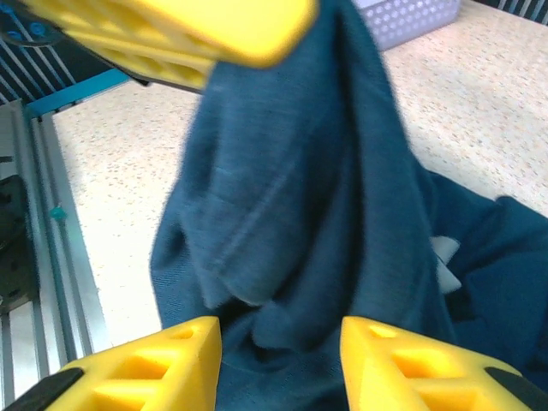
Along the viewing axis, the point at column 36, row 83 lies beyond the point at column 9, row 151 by 3.3 inches.
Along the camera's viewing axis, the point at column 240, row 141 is 2.5 inches out.
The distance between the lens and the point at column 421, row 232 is 3.3 inches.
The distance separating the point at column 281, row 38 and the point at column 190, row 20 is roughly 0.6 inches.
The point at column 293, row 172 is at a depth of 2.6 inches.
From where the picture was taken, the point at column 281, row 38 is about 2.2 inches away.
